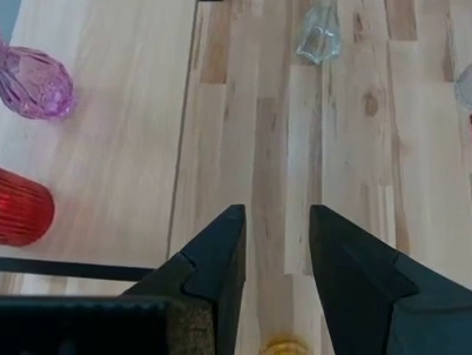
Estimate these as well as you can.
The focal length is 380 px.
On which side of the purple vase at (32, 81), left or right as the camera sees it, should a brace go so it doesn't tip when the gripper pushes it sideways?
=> Left.
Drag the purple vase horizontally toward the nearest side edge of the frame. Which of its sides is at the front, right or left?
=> Left.
